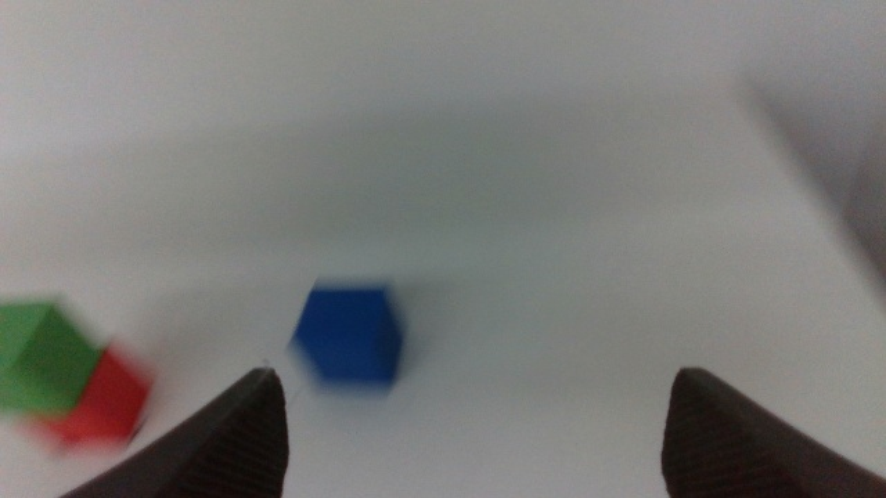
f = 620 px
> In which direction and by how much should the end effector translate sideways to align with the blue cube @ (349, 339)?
left 6.0 cm
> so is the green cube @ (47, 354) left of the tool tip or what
yes
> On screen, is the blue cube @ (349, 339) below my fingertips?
no
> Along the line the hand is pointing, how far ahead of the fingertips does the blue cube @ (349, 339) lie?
21.9 cm
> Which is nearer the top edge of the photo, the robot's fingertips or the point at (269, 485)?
the robot's fingertips
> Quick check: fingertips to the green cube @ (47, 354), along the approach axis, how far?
19.5 cm
